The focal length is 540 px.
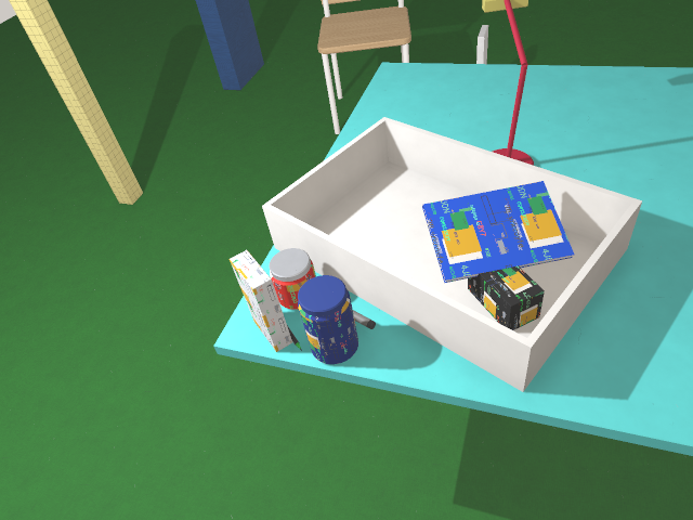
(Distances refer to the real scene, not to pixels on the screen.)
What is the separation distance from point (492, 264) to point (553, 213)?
0.525 feet

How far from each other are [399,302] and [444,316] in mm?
102

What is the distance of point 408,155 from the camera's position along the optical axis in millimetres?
1299

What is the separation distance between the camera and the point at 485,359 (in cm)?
87.9

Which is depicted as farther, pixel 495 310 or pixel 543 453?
pixel 543 453

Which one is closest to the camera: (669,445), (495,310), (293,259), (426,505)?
(669,445)

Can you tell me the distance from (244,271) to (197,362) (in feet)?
3.573

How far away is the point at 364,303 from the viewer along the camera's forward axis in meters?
1.040

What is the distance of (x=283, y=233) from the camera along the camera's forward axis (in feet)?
3.664

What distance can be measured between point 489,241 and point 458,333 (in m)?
0.196

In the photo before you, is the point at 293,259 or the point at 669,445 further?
the point at 293,259

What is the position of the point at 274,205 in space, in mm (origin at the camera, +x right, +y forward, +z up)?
(-150, 1116, 114)

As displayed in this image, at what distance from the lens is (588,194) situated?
3.348 feet

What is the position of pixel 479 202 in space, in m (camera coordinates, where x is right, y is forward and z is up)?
(0.251, 1.016, 0.110)

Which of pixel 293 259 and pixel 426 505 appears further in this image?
pixel 426 505

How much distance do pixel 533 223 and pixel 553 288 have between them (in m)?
0.128

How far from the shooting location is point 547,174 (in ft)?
3.470

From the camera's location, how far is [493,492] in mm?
1431

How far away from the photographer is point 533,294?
905 mm

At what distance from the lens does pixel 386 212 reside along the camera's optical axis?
1.221 meters

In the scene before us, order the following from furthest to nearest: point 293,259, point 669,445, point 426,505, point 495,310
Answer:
point 426,505, point 293,259, point 495,310, point 669,445

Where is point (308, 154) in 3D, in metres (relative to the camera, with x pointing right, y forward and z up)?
(-0.195, 2.720, 0.534)

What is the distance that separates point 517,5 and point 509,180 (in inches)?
14.32
